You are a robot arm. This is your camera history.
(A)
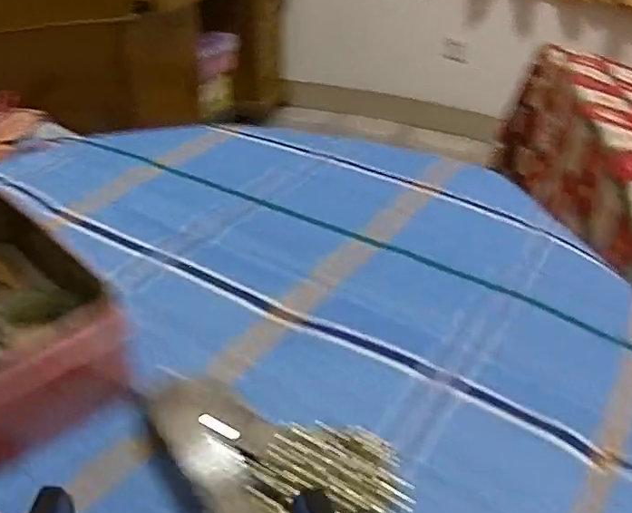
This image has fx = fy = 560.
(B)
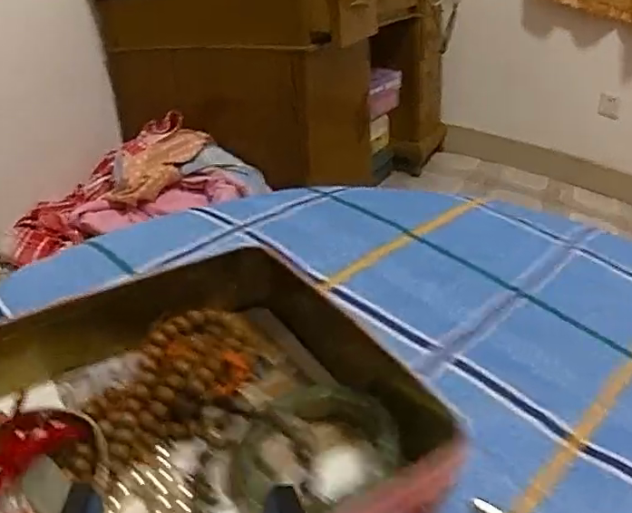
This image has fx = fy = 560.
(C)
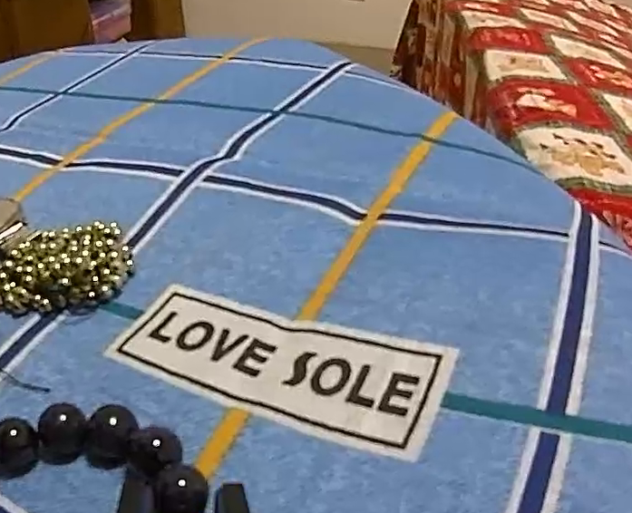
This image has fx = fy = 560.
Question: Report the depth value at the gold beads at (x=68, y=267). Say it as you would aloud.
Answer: one hundred seventy-seven millimetres

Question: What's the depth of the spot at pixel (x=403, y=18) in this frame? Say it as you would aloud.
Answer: two thousand fifty-three millimetres

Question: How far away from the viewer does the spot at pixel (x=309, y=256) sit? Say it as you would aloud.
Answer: one hundred ninety-three millimetres

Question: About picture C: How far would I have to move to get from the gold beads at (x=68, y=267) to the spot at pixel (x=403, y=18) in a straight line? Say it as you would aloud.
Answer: two thousand one hundred fifty millimetres

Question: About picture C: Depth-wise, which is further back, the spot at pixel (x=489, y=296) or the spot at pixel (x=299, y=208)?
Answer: the spot at pixel (x=299, y=208)

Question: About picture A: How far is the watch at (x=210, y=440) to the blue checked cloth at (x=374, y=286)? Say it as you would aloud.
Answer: one hundred twenty-nine millimetres

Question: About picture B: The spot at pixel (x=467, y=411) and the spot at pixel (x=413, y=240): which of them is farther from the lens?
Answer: the spot at pixel (x=413, y=240)

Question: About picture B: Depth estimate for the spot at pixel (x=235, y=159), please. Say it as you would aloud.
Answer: one thousand two hundred sixty-seven millimetres

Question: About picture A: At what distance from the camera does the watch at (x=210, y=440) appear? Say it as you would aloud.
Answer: one hundred seventy-three millimetres

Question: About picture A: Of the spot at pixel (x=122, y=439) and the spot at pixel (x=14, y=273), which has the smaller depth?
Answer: the spot at pixel (x=122, y=439)

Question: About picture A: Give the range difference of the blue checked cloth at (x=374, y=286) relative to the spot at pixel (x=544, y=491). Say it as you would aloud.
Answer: ninety-four millimetres

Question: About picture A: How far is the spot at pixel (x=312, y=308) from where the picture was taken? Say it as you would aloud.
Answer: two hundred sixty-one millimetres

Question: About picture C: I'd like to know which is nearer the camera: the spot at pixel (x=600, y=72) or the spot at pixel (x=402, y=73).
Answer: the spot at pixel (x=600, y=72)

